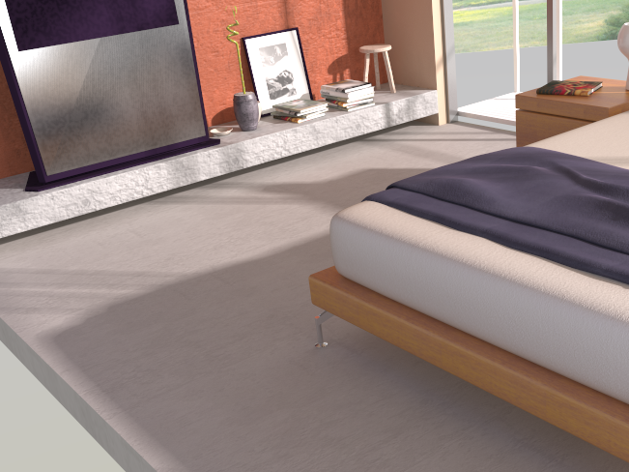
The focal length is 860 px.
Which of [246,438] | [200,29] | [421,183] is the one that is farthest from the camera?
[200,29]

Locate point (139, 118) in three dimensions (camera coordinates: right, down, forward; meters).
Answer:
(-1.04, -0.70, 5.26)

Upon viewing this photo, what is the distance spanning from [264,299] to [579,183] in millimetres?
1535

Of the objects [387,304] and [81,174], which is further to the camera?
[81,174]

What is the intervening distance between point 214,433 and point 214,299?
1126 millimetres

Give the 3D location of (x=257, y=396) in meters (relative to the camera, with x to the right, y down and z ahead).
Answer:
(-0.21, 0.58, 3.12)

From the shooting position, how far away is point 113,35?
5087mm

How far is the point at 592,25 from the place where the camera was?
2240 cm

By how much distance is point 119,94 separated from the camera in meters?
5.16

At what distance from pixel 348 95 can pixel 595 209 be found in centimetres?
342

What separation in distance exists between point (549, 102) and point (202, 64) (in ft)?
8.18

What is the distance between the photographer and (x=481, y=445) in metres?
2.66

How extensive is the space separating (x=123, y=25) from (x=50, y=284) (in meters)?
1.65

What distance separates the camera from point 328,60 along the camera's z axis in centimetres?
652

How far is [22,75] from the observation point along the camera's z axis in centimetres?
485

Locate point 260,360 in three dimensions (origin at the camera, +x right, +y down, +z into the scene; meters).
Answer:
(-0.21, 0.49, 3.37)

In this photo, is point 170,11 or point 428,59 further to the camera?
point 428,59

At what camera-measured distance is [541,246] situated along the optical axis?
261cm

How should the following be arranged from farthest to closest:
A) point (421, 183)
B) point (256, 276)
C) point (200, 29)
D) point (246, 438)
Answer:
point (200, 29)
point (256, 276)
point (421, 183)
point (246, 438)

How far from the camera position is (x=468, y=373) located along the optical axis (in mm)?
2666

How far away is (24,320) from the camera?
3997 millimetres

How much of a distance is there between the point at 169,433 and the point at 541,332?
4.39 ft

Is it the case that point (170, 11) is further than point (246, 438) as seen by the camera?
Yes
